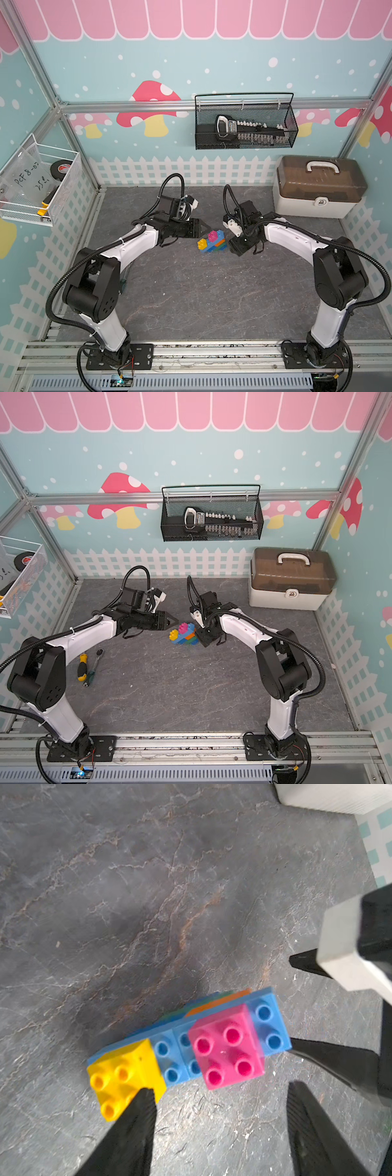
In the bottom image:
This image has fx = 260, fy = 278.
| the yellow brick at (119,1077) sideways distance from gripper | left 5.3 centimeters |
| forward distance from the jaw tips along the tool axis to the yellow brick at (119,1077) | 3.6 centimeters |
